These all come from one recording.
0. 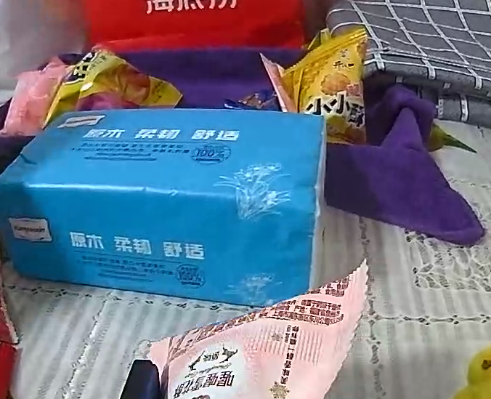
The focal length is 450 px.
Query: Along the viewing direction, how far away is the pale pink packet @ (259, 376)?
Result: About 9.0 cm
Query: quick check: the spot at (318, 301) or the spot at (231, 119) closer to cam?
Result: The spot at (318, 301)
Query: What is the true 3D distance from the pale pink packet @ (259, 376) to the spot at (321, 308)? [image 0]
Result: About 2.3 cm
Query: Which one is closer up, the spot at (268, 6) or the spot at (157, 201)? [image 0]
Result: The spot at (157, 201)
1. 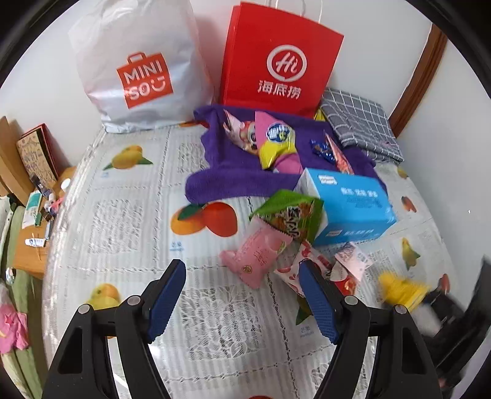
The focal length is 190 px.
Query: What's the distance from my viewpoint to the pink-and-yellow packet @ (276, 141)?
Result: About 25.7 cm
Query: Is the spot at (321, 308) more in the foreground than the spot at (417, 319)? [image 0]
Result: Yep
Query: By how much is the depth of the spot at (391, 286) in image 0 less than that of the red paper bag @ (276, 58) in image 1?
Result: 6.5 cm
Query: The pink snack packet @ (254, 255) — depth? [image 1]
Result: About 19.2 cm
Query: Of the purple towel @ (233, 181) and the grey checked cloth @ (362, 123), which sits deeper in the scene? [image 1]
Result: The grey checked cloth
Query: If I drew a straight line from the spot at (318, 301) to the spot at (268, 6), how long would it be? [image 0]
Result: About 37.8 cm
